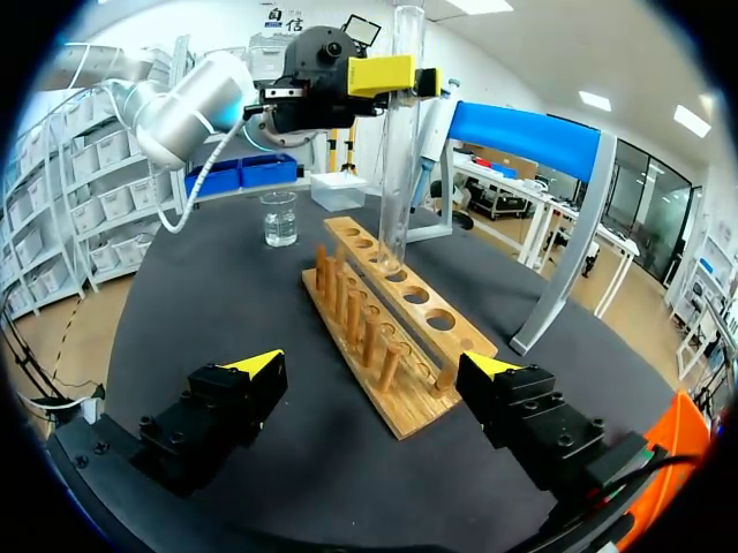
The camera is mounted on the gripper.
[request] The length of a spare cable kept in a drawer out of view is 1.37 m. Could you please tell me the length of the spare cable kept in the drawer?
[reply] The spare cable is 1.37 m long.
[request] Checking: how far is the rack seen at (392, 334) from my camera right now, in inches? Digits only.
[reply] 9.5
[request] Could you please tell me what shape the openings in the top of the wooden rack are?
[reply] The openings in the top of the wooden rack are round.
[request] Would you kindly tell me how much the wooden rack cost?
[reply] I'm sorry, but I can't tell the price of the wooden rack from the photo.
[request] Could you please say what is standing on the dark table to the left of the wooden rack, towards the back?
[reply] It is a clear glass beaker with some clear liquid in it.
